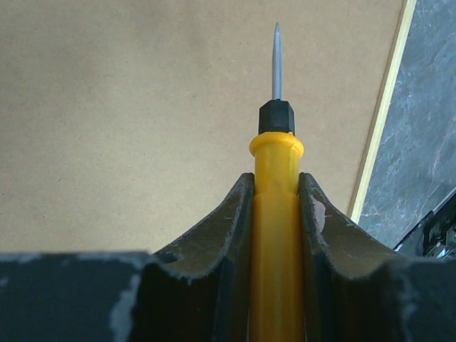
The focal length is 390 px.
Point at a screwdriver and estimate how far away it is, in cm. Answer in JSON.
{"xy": [277, 318], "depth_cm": 9.4}
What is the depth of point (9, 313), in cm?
3.1
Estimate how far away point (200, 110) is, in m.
0.237
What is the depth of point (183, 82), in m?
0.225
